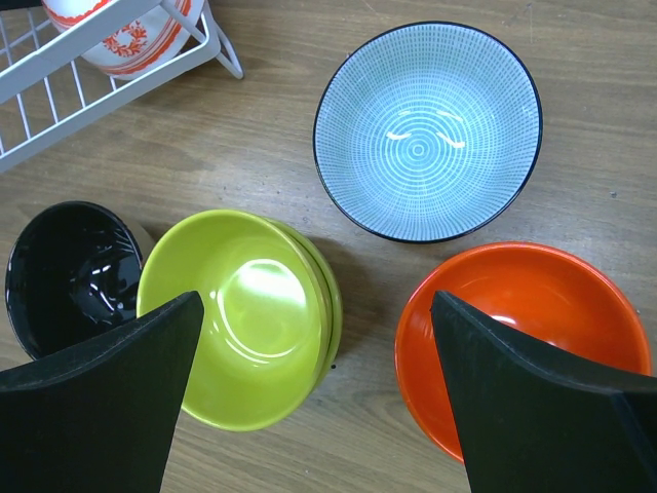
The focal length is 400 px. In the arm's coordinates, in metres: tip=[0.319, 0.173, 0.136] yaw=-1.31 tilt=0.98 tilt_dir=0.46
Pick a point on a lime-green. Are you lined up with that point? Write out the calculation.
Lime-green: at (241, 329)
Where the gripper would land if lowered vertically: (371, 292)
Error right in the picture ≈ -0.076 m
Error up in the picture ≈ -0.022 m
Picture right, in the arm's axes = (cos(yaw), sin(yaw)) = (cos(-1.31), sin(-1.31)) = (0.258, -0.966)
Picture up, in the arm's axes = (-sin(yaw), cos(yaw)) = (0.966, 0.258)
Move = error right × picture right + error up × picture up = -0.076 × (0.258, -0.966) + (-0.022) × (0.966, 0.258) = (-0.041, 0.068) m
Goal = tip + move = (0.319, 0.173) + (-0.041, 0.068) = (0.278, 0.241) m
Distance to move = √((-0.041)² + 0.068²) = 0.079 m
Lined up (within 0.02 m)? 0.079 ≥ 0.02, so no
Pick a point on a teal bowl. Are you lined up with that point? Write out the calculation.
Teal bowl: at (426, 127)
Where the gripper would land if lowered vertically: (371, 292)
Error right in the picture ≈ 0.038 m
Error up in the picture ≈ 0.100 m
Picture right, in the arm's axes = (cos(yaw), sin(yaw)) = (cos(-1.31), sin(-1.31)) = (0.258, -0.966)
Picture up, in the arm's axes = (-sin(yaw), cos(yaw)) = (0.966, 0.258)
Move = error right × picture right + error up × picture up = 0.038 × (0.258, -0.966) + 0.100 × (0.966, 0.258) = (0.106, -0.011) m
Goal = tip + move = (0.319, 0.173) + (0.106, -0.011) = (0.425, 0.162) m
Distance to move = √(0.106² + (-0.011)²) = 0.107 m
Lined up (within 0.02 m)? 0.107 ≥ 0.02, so no
